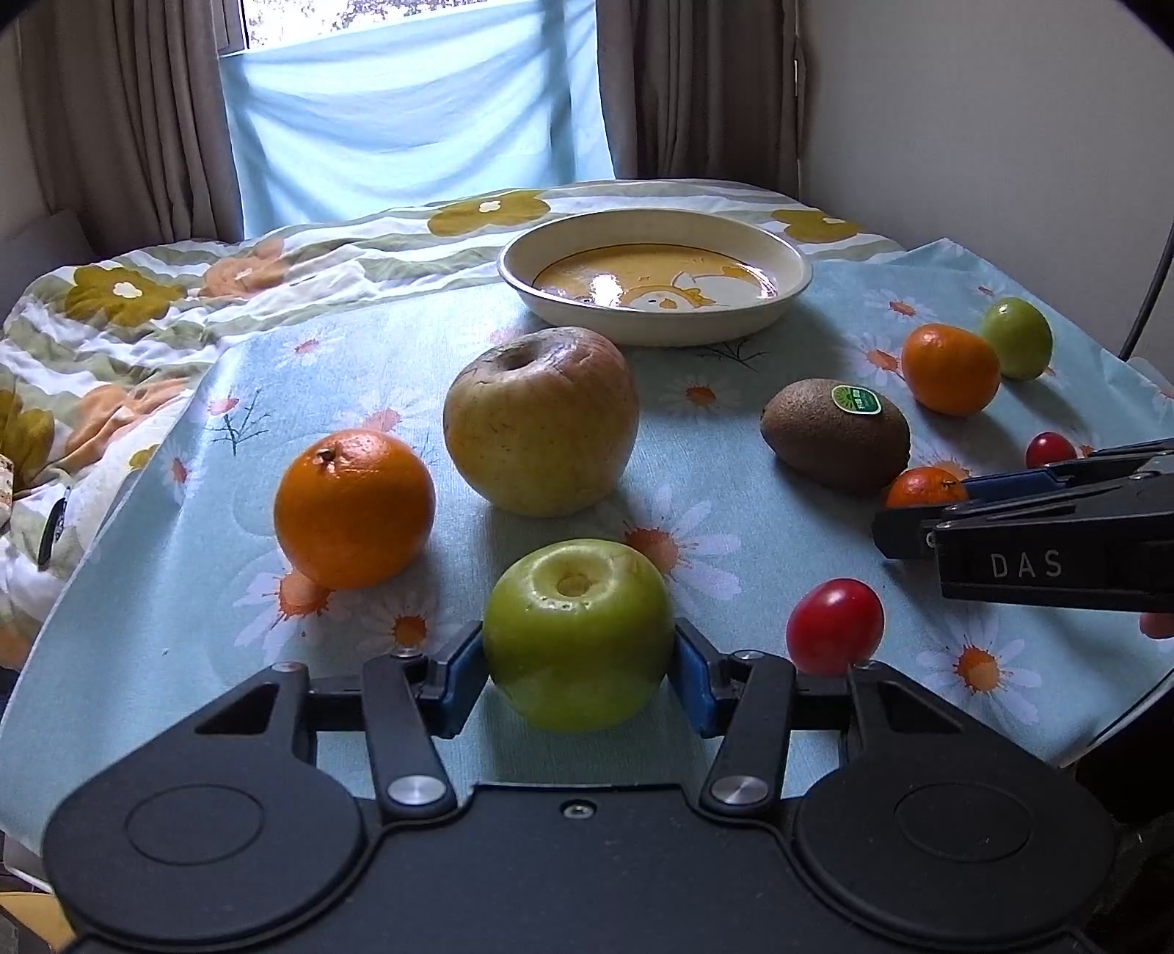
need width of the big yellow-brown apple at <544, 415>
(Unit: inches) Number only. 2.7
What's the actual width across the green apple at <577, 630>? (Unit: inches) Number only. 1.8
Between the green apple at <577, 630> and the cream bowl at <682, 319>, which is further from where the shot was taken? cream bowl
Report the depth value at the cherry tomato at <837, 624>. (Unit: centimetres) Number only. 14.2
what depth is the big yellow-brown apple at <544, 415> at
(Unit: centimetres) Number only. 17.2
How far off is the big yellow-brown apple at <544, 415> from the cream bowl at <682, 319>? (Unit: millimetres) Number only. 124
